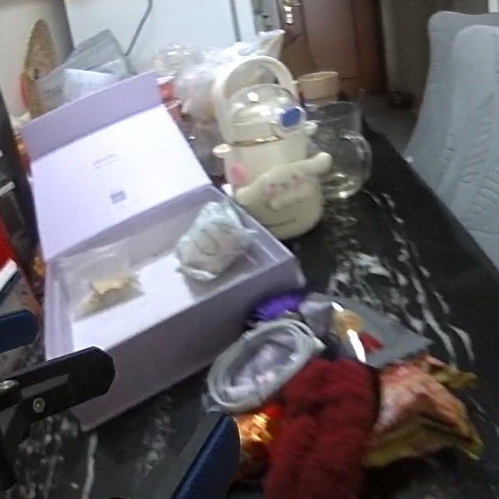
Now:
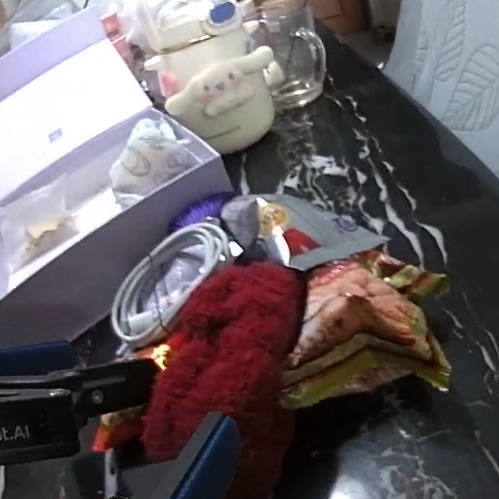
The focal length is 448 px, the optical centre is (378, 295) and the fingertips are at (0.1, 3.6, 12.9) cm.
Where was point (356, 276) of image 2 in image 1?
[420, 378]
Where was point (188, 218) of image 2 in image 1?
[269, 308]
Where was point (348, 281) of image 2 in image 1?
[415, 381]
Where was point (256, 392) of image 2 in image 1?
[355, 457]
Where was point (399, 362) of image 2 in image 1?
[443, 437]
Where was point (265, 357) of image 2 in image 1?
[359, 432]
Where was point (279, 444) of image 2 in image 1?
[357, 491]
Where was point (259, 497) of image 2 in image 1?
out of view
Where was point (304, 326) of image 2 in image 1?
[383, 411]
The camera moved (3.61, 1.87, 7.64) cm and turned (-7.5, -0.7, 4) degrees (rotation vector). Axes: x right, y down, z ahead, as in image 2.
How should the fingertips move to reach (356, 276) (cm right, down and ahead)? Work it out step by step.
Same point in image 1: (420, 378)
Lens distortion: small
Without the rotation = (420, 378) rotated by (7.5, 0.7, -4) degrees = (428, 315)
Parallax in x = 428 - 356 = 72 px
Pixels from centre = 428 - 378 = 50 px
Depth = (focal length × move right - pixels from centre × move ahead) / parallax = (448 × 3.61 - 50 × 7.64) / 72 = (1617.28 - 382) / 72 = 1235.28 / 72 = 17.2 cm
Right of the camera = (x - centre x) × depth / focal length = (356 - 378) × 17.2 / 448 = -0.8 cm
Down from the camera = (y - centre y) × depth / focal length = (276 - 295) × 17.2 / 448 = -0.7 cm
From the fingertips = (right, down, depth) - fingertips = (-0.8, -0.7, 17.2) - (0.1, 3.6, 12.9) = (-0.9, -4.3, 4.3) cm
If I closed now, would that point be between the fingertips? no
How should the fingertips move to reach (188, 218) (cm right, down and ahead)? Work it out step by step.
Same point in image 1: (269, 308)
Lens distortion: too large to triangulate
Depth by eye ≈ 25.1 cm
Right of the camera ≈ -11.5 cm
Down from the camera ≈ -4.7 cm
From the fingertips = (right, down, depth) - fingertips = (-11.5, -4.7, 25.1) - (0.1, 3.6, 12.9) = (-11.6, -8.3, 12.2) cm
If I closed now, would that point be between the fingertips? no
